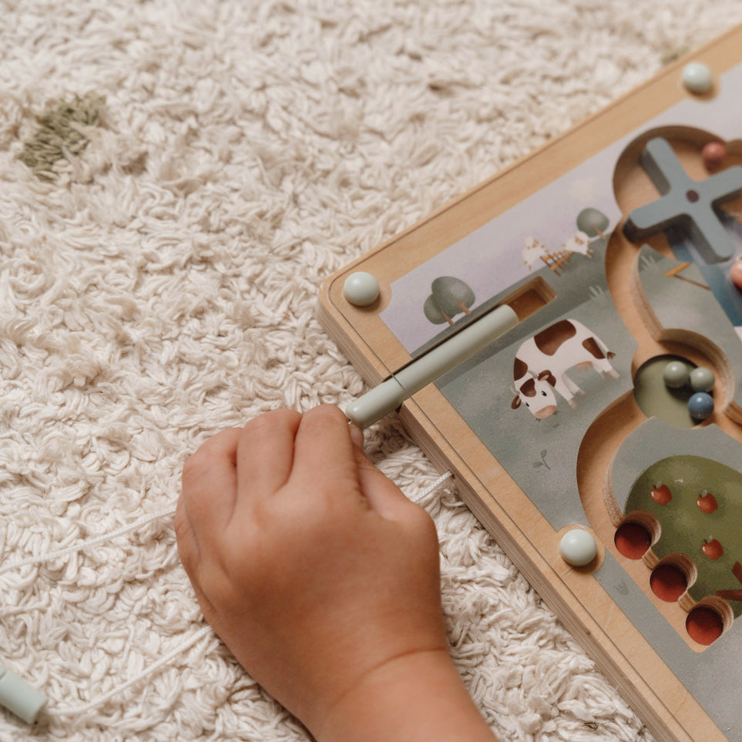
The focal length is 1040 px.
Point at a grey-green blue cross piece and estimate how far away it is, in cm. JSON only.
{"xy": [686, 203], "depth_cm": 32.2}
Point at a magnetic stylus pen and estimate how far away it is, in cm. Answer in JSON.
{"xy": [430, 367], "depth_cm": 29.1}
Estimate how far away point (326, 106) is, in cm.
33.6
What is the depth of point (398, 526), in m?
0.271
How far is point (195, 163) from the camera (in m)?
0.323
